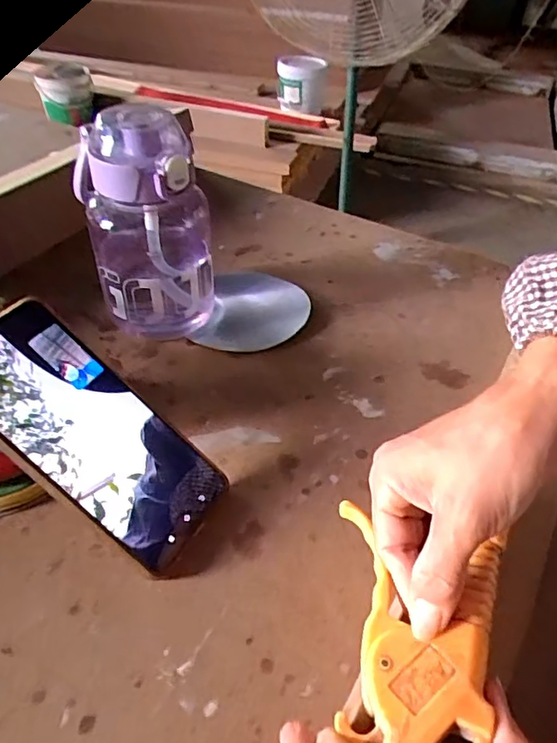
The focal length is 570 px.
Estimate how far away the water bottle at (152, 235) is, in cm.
44.4
